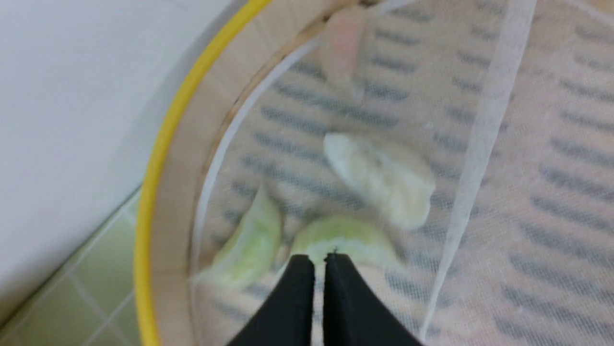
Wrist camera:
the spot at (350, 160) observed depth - 0.212 metres
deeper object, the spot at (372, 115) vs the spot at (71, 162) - the spot at (372, 115)
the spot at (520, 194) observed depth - 0.197 metres
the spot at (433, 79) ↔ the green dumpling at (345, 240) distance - 0.089 metres
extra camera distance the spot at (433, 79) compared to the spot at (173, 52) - 0.034 metres
